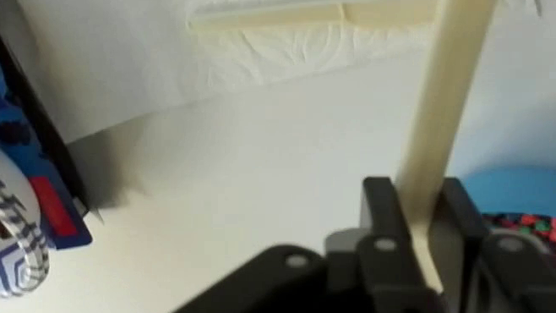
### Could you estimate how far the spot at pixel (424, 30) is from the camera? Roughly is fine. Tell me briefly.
Around 271 mm.

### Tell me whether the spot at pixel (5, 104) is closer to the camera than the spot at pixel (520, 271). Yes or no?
no

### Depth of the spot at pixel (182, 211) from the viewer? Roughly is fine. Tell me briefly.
Somewhere near 412 mm.

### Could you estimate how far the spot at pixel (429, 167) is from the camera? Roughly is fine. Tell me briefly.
157 mm.

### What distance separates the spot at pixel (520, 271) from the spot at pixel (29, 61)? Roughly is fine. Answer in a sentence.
I'd say 328 mm.

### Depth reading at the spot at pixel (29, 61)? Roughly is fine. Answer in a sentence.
The camera is 370 mm from the spot at pixel (29, 61).

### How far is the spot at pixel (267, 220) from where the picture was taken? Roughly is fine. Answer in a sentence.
It's roughly 387 mm from the lens.

